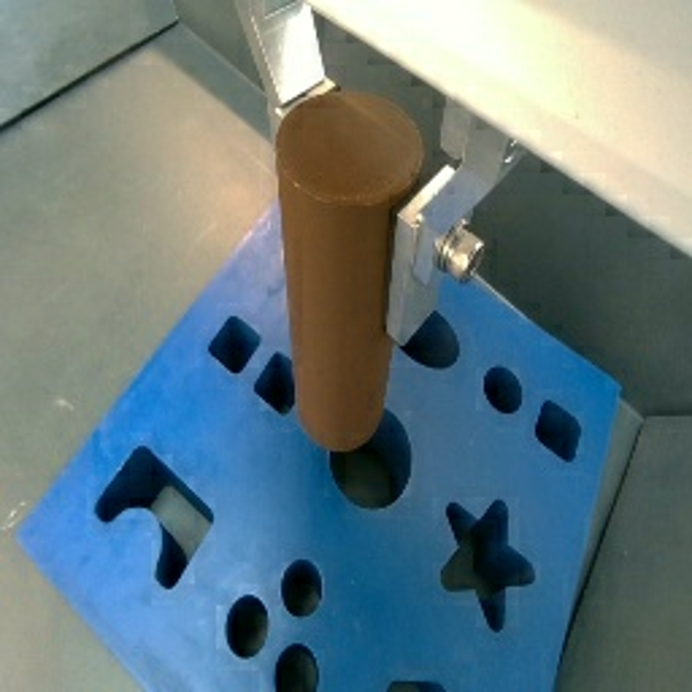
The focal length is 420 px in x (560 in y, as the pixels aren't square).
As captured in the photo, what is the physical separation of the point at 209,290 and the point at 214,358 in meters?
0.036

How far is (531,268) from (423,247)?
228mm

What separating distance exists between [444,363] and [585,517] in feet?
0.326

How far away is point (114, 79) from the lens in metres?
0.401

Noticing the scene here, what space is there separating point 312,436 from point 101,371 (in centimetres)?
17.9

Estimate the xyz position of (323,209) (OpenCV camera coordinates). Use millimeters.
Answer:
(-4, -26, 106)

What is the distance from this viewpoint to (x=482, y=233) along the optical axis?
318 millimetres

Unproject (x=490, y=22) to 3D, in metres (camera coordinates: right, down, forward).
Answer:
(0.026, -0.042, 0.072)

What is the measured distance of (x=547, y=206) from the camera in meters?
0.279

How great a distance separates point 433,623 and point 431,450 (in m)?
0.062

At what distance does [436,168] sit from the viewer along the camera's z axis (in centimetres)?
32.7

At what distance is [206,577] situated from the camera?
0.624ft

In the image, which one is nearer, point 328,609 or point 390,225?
point 390,225

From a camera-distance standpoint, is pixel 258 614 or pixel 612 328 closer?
pixel 258 614

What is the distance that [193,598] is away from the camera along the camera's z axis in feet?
0.611

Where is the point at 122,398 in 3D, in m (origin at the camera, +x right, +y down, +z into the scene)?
(-0.114, 0.021, 0.221)

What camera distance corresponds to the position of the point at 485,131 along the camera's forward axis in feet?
0.314

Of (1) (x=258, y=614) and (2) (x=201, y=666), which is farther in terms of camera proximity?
(1) (x=258, y=614)

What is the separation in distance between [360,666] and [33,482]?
8.22 inches

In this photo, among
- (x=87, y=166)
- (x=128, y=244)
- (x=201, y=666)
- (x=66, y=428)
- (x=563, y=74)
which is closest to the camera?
(x=563, y=74)

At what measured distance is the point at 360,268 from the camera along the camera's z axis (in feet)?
0.383

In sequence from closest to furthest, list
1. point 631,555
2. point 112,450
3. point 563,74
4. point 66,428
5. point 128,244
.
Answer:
point 563,74 → point 112,450 → point 631,555 → point 66,428 → point 128,244

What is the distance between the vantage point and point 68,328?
0.961 feet
